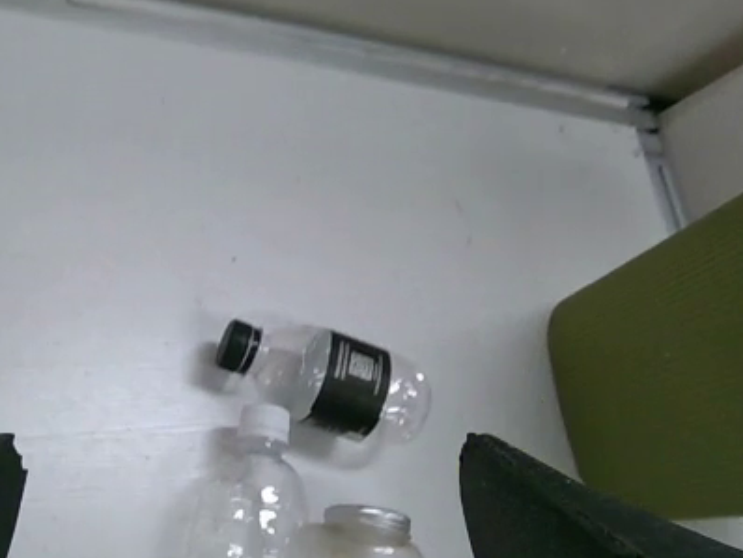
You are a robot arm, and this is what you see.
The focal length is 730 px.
Would the black-labelled bottle at pixel (342, 385) come within reach after the fingertips travel 20cm straight toward it?
No
If the white cap at pixel (267, 422) marks the destination, how far should the black-labelled bottle at pixel (342, 385) travel left/right, up/down and forward/back as the camera sees it? Report lengths in cm.
4.5 left, 2.2 down, 0.8 back
